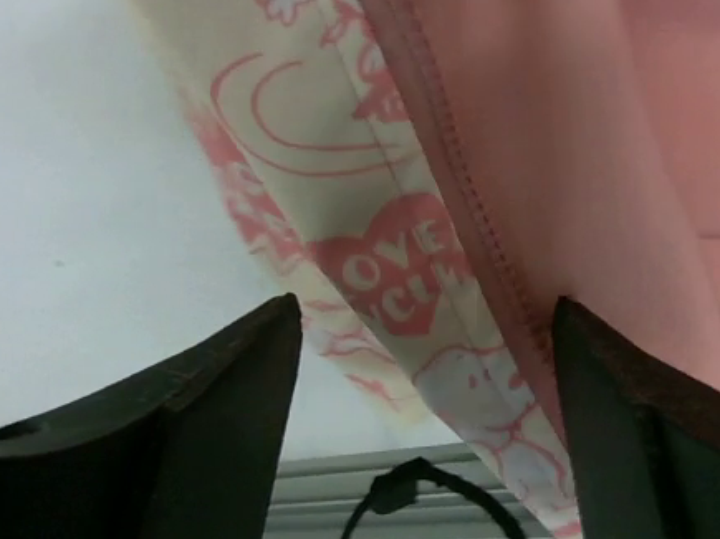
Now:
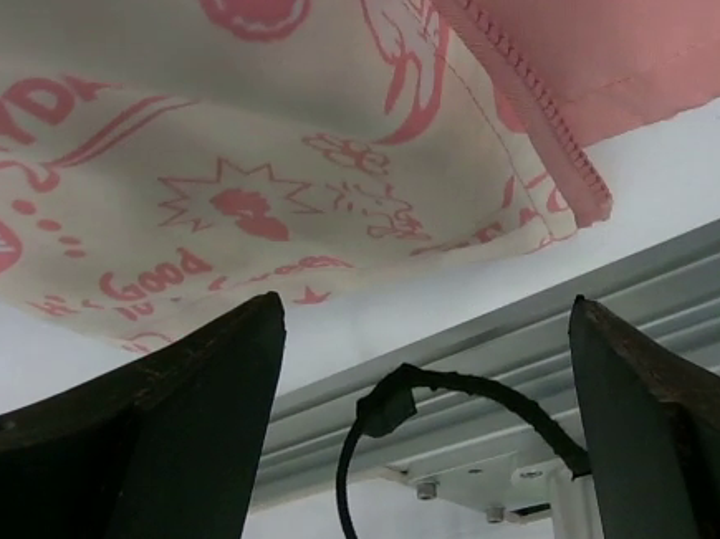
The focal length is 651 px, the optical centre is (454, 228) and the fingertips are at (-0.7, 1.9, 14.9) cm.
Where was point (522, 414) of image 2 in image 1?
[504, 527]
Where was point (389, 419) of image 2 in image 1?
[394, 500]
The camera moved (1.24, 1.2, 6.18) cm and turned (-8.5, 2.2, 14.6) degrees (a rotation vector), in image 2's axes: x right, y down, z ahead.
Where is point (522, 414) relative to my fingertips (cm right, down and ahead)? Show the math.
Same point in image 1: (504, 527)
Lens distortion: small, but the point shifts too little to triangulate reliably
Depth ≈ 25.4 cm
Right of the camera = (x − centre x) × depth ÷ focal length = (522 − 454) × 25.4 ÷ 651 = 2.7 cm
Down from the camera = (y − centre y) × depth ÷ focal length = (414 − 228) × 25.4 ÷ 651 = 7.3 cm
Offset = (right, down, depth) − fingertips = (2.7, 7.3, 25.4) − (-0.7, 1.9, 14.9) = (3.4, 5.4, 10.5) cm
Is that point where the fingertips would close? no
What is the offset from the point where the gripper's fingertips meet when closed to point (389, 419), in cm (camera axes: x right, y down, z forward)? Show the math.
Same point in image 1: (394, 500)
Lens distortion: small
Without the rotation = (394, 500) rotated by (8.5, -2.2, -14.6) degrees = (428, 403)
Parallax in x = 428 − 389 = 39 px
Pixels from centre = 428 − 454 = -26 px
Depth = (focal length × move right − pixels from centre × move ahead) ÷ parallax = (651 × 1.24 − (-26) × 6.18) ÷ 39 = (807.24 − (-160.68)) ÷ 39 = 967.92 ÷ 39 = 24.8 cm
Right of the camera = (x − centre x) × depth ÷ focal length = (389 − 454) × 24.8 ÷ 651 = -2.5 cm
Down from the camera = (y − centre y) × depth ÷ focal length = (419 − 228) × 24.8 ÷ 651 = 7.3 cm
Offset = (right, down, depth) − fingertips = (-2.5, 7.3, 24.8) − (-0.7, 1.9, 14.9) = (-1.8, 5.4, 9.9) cm
Is that point where the fingertips would close? no
